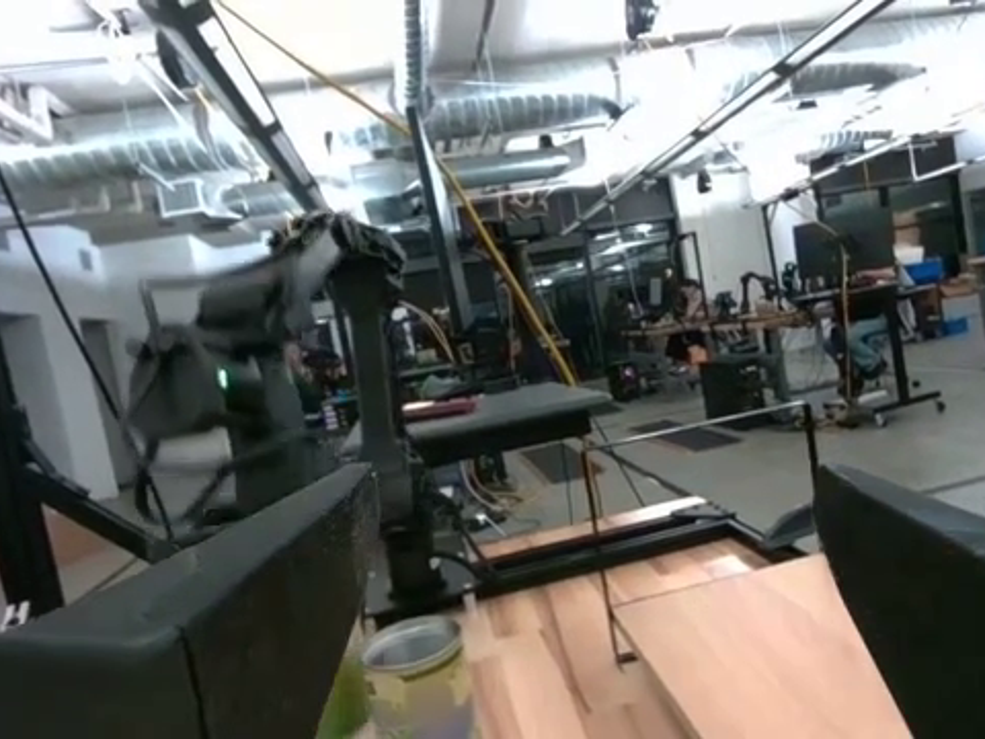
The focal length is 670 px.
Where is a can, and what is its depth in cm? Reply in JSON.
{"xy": [417, 678], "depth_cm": 39.8}
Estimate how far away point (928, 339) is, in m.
5.518
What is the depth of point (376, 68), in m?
3.893
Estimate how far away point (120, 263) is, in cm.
487.2
